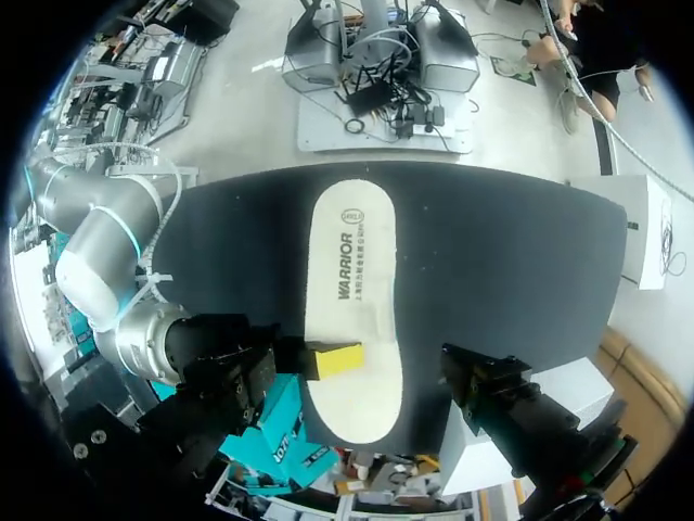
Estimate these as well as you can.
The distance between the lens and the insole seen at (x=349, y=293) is 6.9 inches.
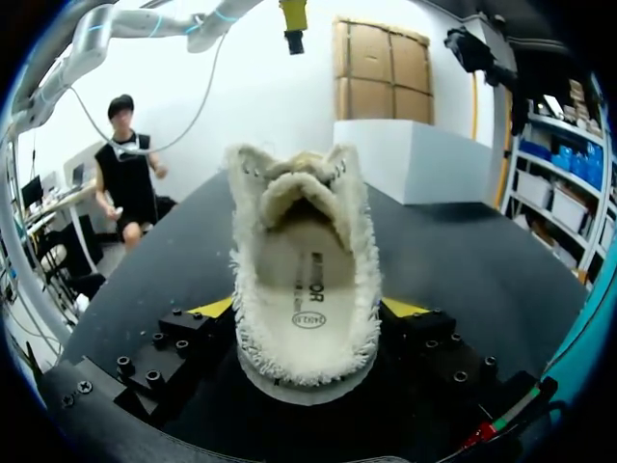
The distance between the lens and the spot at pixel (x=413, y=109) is 47.5 inches.
